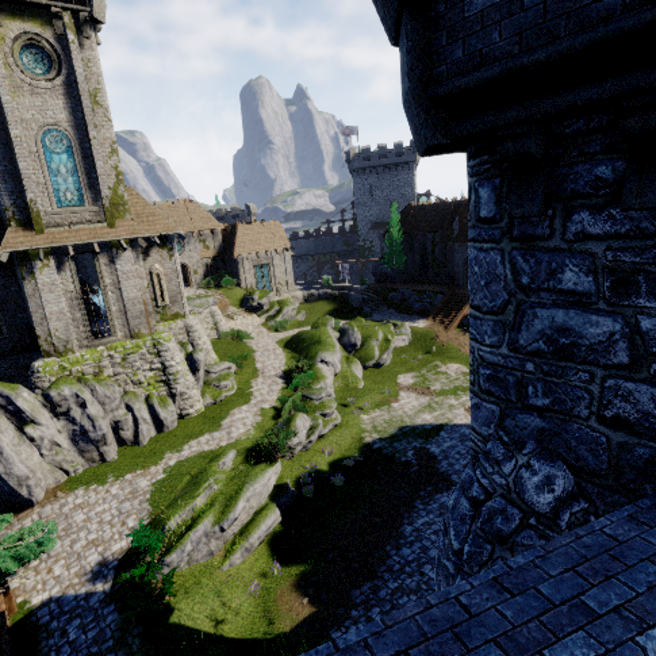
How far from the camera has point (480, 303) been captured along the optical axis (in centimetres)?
525

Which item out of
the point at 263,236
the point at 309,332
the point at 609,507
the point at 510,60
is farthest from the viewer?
the point at 263,236

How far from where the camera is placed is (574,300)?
4.41 metres

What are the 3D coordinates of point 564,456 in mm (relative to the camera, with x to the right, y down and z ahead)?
(2584, 1412, 4850)

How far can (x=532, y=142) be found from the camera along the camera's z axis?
4050mm

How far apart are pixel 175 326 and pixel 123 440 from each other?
8.55m

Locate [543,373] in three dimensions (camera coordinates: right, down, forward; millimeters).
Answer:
(2335, 504, 4829)

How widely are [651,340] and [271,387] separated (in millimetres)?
26131

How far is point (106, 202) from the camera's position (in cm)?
2255

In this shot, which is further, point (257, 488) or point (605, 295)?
point (257, 488)

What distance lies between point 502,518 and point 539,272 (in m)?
2.85

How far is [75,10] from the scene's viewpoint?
20.6m

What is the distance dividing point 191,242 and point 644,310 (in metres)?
47.4

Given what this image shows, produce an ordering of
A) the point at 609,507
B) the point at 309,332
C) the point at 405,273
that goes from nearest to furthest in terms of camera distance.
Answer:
the point at 609,507 < the point at 309,332 < the point at 405,273

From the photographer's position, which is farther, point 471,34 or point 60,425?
point 60,425

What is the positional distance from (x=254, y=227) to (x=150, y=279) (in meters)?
23.9

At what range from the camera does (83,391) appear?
21.4m

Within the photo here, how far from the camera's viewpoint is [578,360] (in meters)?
4.51

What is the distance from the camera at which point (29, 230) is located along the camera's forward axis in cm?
2085

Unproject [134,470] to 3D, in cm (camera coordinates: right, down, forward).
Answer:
(-947, 692, 2060)

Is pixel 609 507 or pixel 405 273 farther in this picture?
pixel 405 273

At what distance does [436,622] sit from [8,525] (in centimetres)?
2242

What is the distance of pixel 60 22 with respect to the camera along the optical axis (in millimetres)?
20471
